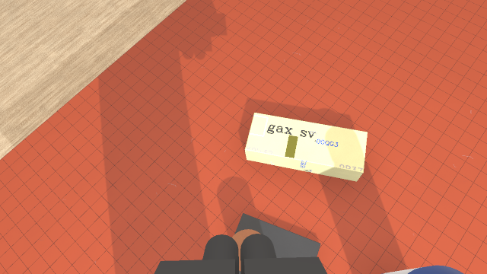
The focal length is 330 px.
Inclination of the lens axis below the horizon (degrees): 65°
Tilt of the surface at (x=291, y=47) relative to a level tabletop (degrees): 0°
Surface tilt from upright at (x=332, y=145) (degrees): 90°
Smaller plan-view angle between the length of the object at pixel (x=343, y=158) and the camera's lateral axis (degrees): 14°
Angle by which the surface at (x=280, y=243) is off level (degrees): 0°
